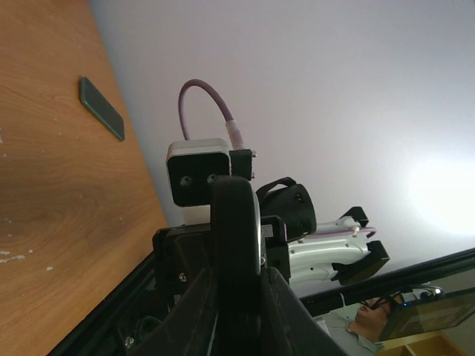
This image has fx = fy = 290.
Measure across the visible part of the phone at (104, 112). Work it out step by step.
Actual span: about 14.6 cm
Opposite edges: (80, 85), (124, 135)
Span in the image = sqrt((124 - 80)^2 + (135 - 85)^2) = 67 px
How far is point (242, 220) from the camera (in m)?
0.090
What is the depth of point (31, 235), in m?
0.330
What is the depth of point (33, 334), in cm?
29.3
